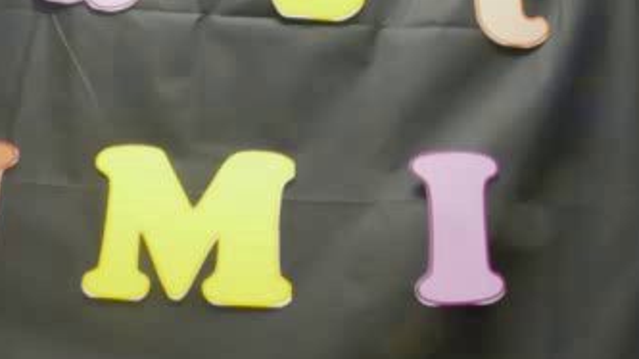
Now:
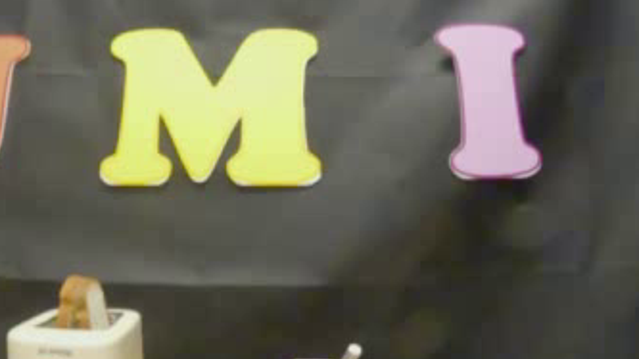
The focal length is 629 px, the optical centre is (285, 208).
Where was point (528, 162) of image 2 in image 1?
[492, 289]
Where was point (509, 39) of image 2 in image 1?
[482, 167]
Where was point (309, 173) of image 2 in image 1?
[281, 296]
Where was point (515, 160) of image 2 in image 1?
[479, 287]
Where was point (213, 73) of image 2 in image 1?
[193, 194]
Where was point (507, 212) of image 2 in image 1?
[471, 331]
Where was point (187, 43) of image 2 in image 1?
[169, 161]
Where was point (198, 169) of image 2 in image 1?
[175, 288]
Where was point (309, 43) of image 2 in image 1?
[287, 166]
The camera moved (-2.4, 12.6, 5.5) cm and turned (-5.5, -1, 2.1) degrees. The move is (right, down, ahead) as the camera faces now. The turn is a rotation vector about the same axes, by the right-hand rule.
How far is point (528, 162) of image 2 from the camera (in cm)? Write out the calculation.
Same point in image 1: (492, 289)
Lens distortion: too large to triangulate
Estimated depth ≈ 96.4 cm
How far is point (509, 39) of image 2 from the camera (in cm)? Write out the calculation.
Same point in image 1: (482, 167)
Lens distortion: too large to triangulate
Estimated depth ≈ 99.3 cm
